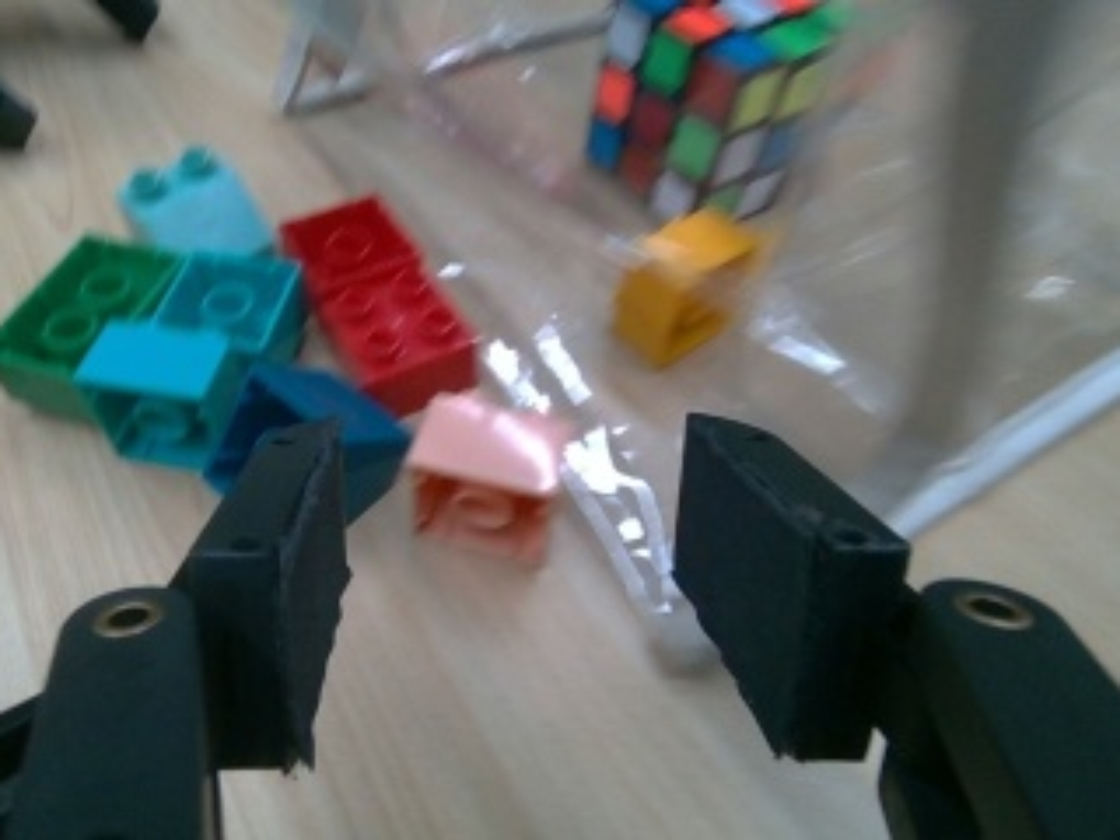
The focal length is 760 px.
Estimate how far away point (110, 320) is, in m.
0.199
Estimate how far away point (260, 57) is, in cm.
32.0
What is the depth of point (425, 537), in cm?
18.2
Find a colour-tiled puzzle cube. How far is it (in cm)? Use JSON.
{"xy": [712, 68], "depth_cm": 20.9}
